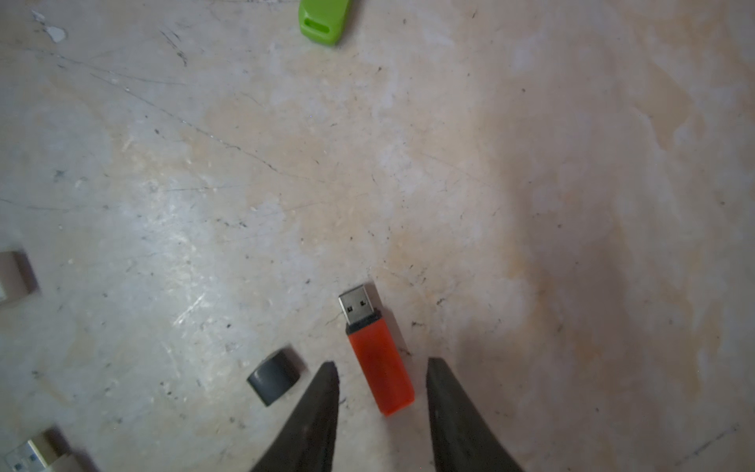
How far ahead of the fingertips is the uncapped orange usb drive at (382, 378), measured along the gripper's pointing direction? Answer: Approx. 0.014 metres.
